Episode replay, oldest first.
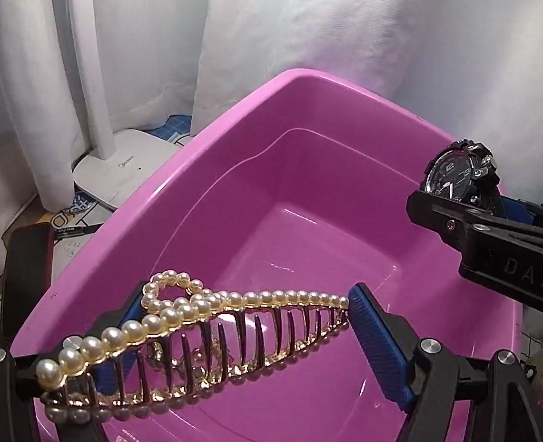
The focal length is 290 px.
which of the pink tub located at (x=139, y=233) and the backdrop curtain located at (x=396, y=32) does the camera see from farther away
The backdrop curtain is more distant.
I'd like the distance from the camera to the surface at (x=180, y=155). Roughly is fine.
165 millimetres from the camera.
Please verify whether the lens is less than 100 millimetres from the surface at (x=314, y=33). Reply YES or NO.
NO
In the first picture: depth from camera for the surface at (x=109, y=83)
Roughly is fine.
Close to 304 millimetres.
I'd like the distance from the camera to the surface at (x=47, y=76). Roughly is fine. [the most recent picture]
Roughly 206 millimetres from the viewpoint.
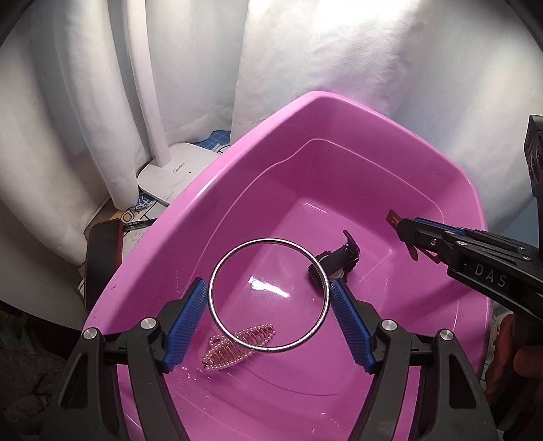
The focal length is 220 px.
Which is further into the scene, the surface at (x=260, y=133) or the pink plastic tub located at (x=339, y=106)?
The more distant is the pink plastic tub located at (x=339, y=106).
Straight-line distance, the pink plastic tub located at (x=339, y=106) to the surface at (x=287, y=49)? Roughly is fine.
Close to 140 millimetres.
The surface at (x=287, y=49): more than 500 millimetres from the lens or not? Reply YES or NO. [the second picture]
NO
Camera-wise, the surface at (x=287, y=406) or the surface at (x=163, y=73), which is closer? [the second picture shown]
Pretty sure it's the surface at (x=287, y=406).
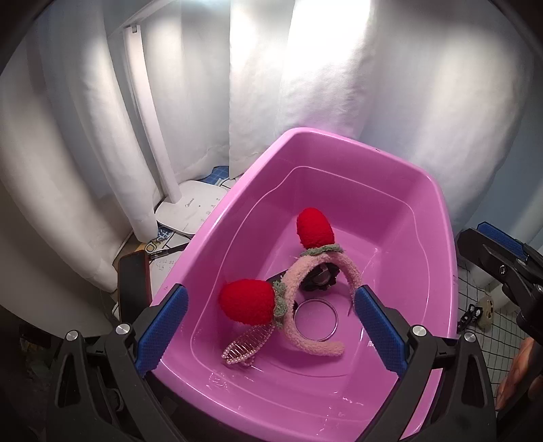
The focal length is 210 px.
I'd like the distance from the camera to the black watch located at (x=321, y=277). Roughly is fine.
298 millimetres.
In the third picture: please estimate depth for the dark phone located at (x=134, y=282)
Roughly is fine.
It's 322 millimetres away.
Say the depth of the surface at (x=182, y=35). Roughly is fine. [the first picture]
364 millimetres, roughly.
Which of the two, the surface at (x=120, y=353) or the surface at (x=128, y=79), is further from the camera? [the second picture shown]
The surface at (x=128, y=79) is deeper.
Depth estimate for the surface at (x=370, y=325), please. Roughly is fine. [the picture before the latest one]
Its depth is about 71 millimetres.
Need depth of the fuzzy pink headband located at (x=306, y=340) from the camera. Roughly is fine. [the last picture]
Its depth is about 234 millimetres.
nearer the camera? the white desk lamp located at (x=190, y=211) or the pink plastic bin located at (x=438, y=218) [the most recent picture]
The pink plastic bin is nearer the lens.
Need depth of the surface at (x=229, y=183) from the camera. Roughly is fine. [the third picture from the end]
About 232 millimetres.
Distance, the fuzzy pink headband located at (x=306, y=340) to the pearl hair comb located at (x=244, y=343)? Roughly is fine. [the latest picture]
Close to 78 millimetres.
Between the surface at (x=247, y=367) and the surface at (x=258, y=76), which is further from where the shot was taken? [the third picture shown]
Probably the surface at (x=258, y=76).
